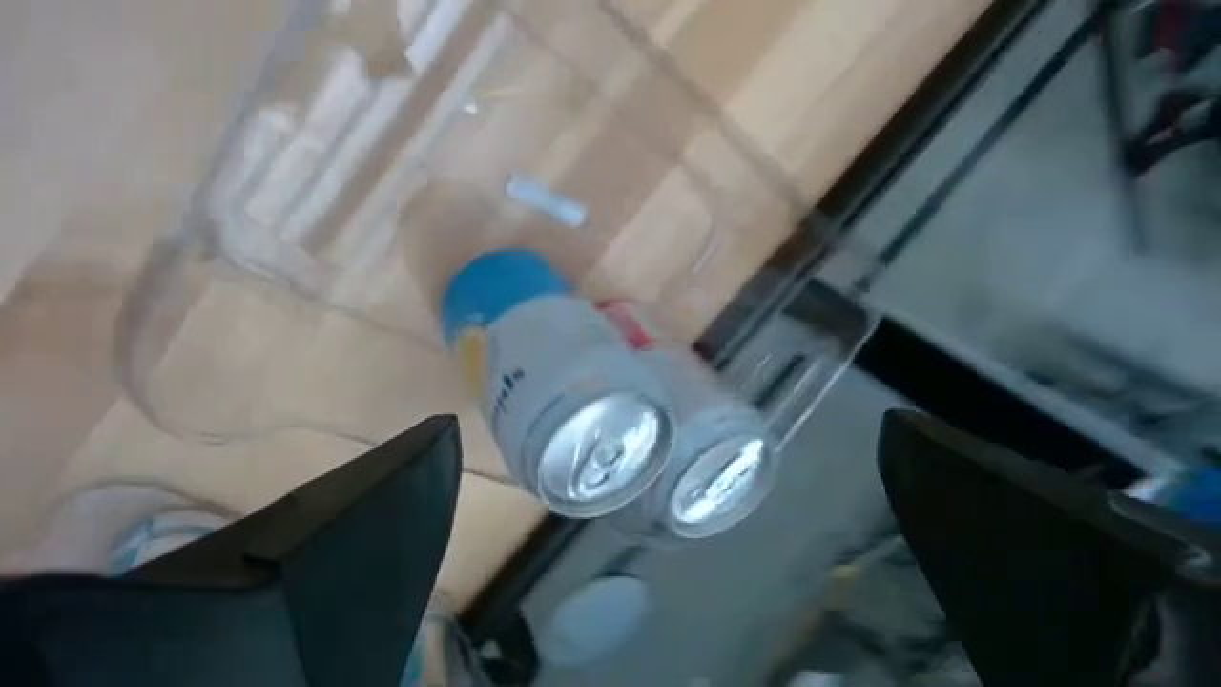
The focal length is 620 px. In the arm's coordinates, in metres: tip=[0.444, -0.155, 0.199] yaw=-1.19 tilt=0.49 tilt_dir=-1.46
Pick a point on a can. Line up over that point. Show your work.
Can: pixel (666, 525)
Going straight down, the gripper lands at: (421, 195)
Error right in the image ≈ 0.058 m
Error up in the image ≈ -0.115 m
Image right, in the arm's axes = (cos(yaw), sin(yaw)) = (cos(-1.19), sin(-1.19)) = (0.372, -0.928)
Image up, in the arm's axes = (-sin(yaw), cos(yaw)) = (0.928, 0.372)
Move = error right · image right + error up · image up = 0.058 · (0.372, -0.928) + (-0.115) · (0.928, 0.372) = (-0.085, -0.097) m
Target = tip + move = (0.444, -0.155) + (-0.085, -0.097) = (0.359, -0.252) m
Length of the move = √((-0.085)² + (-0.097)²) = 0.129 m
Already lined up (within 0.02 m)? 0.129 ≥ 0.02, so no
